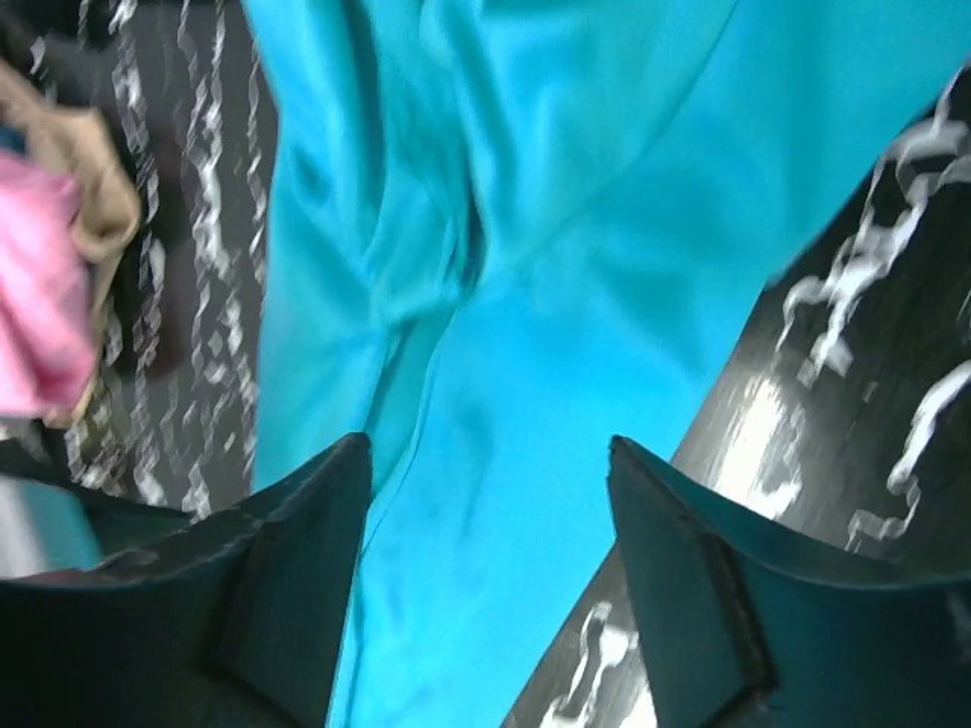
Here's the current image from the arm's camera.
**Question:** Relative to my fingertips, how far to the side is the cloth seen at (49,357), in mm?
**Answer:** 293 millimetres left

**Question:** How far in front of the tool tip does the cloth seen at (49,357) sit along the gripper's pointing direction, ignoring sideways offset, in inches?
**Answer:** ~7 inches

